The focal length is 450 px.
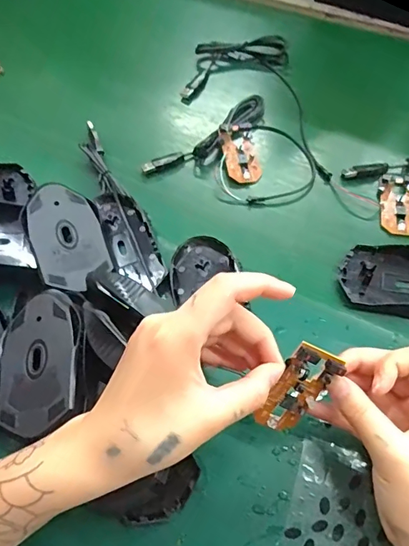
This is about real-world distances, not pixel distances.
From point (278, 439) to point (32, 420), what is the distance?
175 mm

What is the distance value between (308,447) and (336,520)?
0.164 ft

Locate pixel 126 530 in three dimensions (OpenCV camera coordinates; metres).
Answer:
(-0.053, 0.175, 0.300)

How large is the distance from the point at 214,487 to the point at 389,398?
13.7 centimetres

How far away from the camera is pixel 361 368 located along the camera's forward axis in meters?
0.29

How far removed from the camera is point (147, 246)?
413 millimetres

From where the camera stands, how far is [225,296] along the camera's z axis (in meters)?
0.24

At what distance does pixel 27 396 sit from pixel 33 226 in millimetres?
148

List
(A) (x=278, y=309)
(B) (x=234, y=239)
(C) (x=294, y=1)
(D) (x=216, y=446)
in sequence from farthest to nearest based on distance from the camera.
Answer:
(C) (x=294, y=1) > (B) (x=234, y=239) > (A) (x=278, y=309) > (D) (x=216, y=446)

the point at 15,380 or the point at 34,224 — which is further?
the point at 34,224

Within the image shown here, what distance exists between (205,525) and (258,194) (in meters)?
0.30

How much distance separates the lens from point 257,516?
0.992 feet

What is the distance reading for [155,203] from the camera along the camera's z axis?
45.2cm

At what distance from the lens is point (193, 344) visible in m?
0.24

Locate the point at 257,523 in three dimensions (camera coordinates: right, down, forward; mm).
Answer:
(37, 173, 300)

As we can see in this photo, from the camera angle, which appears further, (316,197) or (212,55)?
(212,55)

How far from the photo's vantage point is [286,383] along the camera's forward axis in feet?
0.94

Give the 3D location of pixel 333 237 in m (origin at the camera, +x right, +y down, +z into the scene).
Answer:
(0.123, -0.033, 0.424)

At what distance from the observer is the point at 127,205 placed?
0.42m

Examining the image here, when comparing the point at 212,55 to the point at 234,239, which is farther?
the point at 212,55

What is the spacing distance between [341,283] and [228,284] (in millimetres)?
183

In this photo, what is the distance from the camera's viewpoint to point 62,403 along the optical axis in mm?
307

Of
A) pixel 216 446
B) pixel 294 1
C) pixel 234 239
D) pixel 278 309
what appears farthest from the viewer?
pixel 294 1
